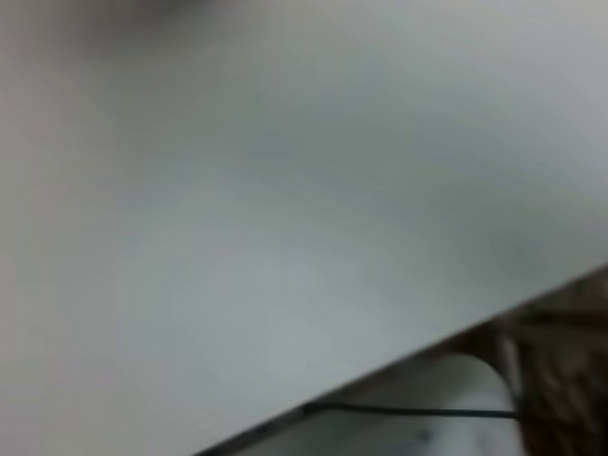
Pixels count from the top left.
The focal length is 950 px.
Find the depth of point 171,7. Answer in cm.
Approximately 39.6 centimeters

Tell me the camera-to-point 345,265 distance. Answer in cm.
Approximately 45.1 centimeters

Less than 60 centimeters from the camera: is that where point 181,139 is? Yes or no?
Yes

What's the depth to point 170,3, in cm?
Approximately 39.6 centimeters

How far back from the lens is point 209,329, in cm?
Approximately 41.1 centimeters

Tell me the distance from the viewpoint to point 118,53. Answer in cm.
Approximately 38.5 centimeters

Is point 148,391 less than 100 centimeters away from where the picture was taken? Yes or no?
Yes

